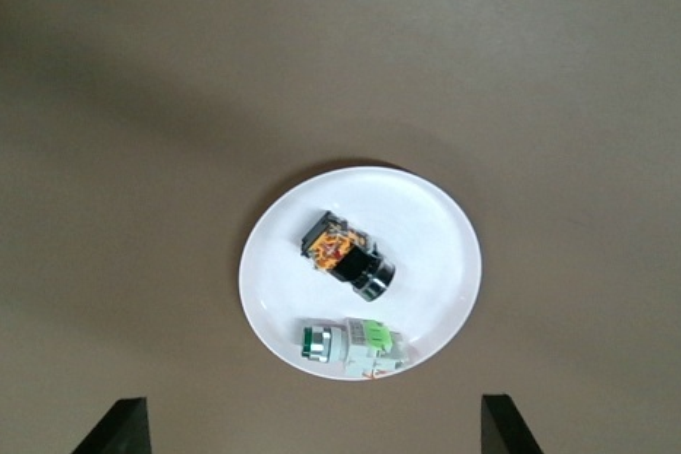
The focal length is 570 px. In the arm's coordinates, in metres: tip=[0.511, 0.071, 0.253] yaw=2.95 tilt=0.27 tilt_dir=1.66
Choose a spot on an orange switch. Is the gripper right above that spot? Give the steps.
Orange switch: pixel (347, 254)
Where the gripper would land: (305, 153)
Gap right in the picture ≈ 0.027 m
Gap up in the picture ≈ -0.066 m
Picture right, in the arm's axes = (cos(yaw), sin(yaw)) = (cos(2.95), sin(2.95)) = (-0.982, 0.190)
Picture up, in the arm's axes = (-sin(yaw), cos(yaw)) = (-0.190, -0.982)
Move = gap right * picture right + gap up * picture up = 0.027 * (-0.982, 0.190) + (-0.066) * (-0.190, -0.982) = (-0.014, 0.070) m
Target = tip + move = (0.511, 0.071) + (-0.014, 0.070) = (0.497, 0.141) m
Length of the move = sqrt((-0.014)^2 + 0.070^2) = 0.071 m
Lined up (within 0.02 m)? 0.071 >= 0.02, so no
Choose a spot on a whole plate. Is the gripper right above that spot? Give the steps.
Whole plate: pixel (438, 243)
Where the gripper would land: (305, 153)
Gap right in the picture ≈ 0.099 m
Gap up in the picture ≈ -0.074 m
Picture right, in the arm's axes = (cos(yaw), sin(yaw)) = (cos(2.95), sin(2.95)) = (-0.982, 0.190)
Picture up, in the arm's axes = (-sin(yaw), cos(yaw)) = (-0.190, -0.982)
Move = gap right * picture right + gap up * picture up = 0.099 * (-0.982, 0.190) + (-0.074) * (-0.190, -0.982) = (-0.083, 0.091) m
Target = tip + move = (0.511, 0.071) + (-0.083, 0.091) = (0.428, 0.162) m
Length of the move = sqrt((-0.083)^2 + 0.091^2) = 0.123 m
Lined up (within 0.02 m)? 0.123 >= 0.02, so no
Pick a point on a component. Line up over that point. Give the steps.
Component: pixel (352, 345)
Where the gripper would land: (305, 153)
Gap right in the picture ≈ 0.029 m
Gap up in the picture ≈ -0.142 m
Picture right, in the arm's axes = (cos(yaw), sin(yaw)) = (cos(2.95), sin(2.95)) = (-0.982, 0.190)
Picture up, in the arm's axes = (-sin(yaw), cos(yaw)) = (-0.190, -0.982)
Move = gap right * picture right + gap up * picture up = 0.029 * (-0.982, 0.190) + (-0.142) * (-0.190, -0.982) = (-0.001, 0.145) m
Target = tip + move = (0.511, 0.071) + (-0.001, 0.145) = (0.510, 0.216) m
Length of the move = sqrt((-0.001)^2 + 0.145^2) = 0.145 m
Lined up already (within 0.02 m)? 0.145 >= 0.02, so no
